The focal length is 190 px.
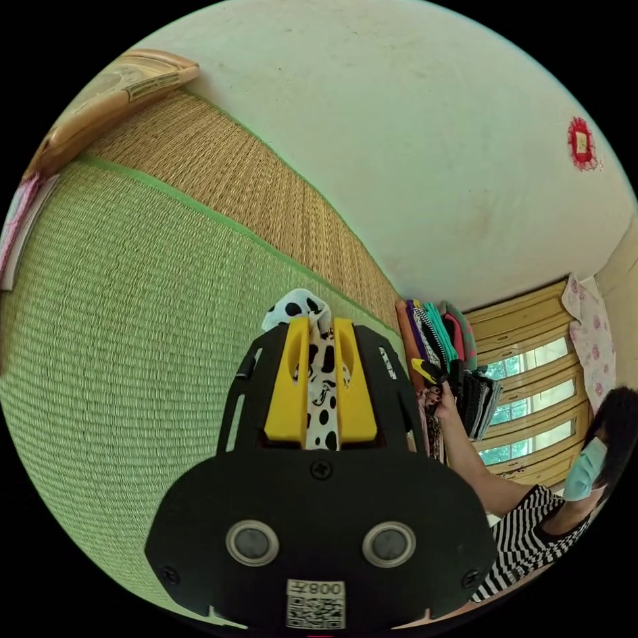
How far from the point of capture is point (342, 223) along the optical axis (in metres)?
0.629

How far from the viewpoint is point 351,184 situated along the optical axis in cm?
51.2

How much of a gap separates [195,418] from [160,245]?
0.611ft

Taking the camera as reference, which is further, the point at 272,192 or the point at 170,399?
the point at 272,192

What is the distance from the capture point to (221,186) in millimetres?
244

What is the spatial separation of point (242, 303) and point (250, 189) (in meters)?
0.230

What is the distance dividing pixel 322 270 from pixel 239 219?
0.731ft

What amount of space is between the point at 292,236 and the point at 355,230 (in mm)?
427

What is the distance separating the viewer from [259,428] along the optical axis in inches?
2.43

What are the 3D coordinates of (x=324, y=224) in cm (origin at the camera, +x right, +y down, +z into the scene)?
(1.6, -27.4, 51.2)

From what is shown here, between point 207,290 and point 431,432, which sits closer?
point 207,290

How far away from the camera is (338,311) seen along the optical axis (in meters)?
0.441

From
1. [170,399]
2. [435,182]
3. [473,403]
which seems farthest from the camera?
[473,403]

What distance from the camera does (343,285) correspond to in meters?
0.510

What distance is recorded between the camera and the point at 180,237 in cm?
17.8

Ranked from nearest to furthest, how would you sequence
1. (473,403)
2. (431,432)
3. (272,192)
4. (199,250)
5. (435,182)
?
(199,250) → (272,192) → (435,182) → (431,432) → (473,403)

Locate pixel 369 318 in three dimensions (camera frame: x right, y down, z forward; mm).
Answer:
(164, -2, 608)

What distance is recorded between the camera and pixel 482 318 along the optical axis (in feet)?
5.003

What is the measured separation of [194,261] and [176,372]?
0.125m

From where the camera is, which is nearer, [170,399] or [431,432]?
[170,399]

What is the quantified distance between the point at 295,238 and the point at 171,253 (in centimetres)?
25.6

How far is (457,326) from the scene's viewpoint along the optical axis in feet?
4.121

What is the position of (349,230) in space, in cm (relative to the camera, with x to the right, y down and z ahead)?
(11.2, -33.2, 66.9)
